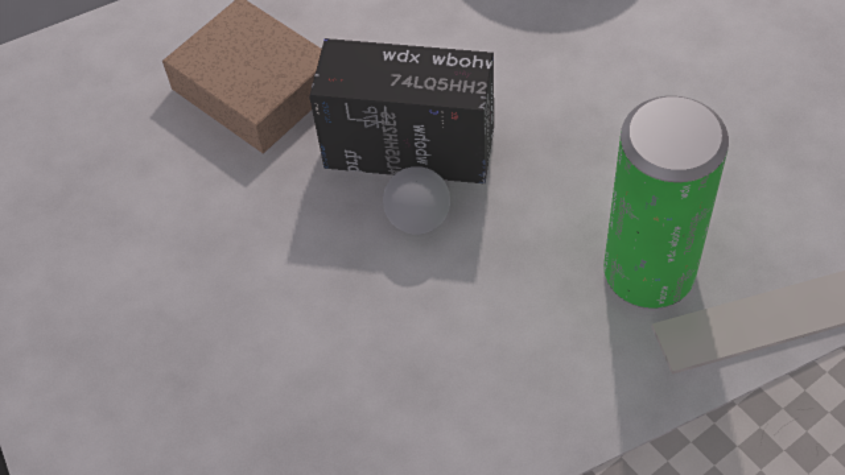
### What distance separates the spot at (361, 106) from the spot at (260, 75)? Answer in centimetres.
10 centimeters

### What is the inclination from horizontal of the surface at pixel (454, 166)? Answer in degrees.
90°

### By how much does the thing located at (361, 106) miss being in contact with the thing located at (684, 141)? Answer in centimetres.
9 centimeters

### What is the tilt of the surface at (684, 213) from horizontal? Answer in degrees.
90°

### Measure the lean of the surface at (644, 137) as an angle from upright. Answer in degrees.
90°

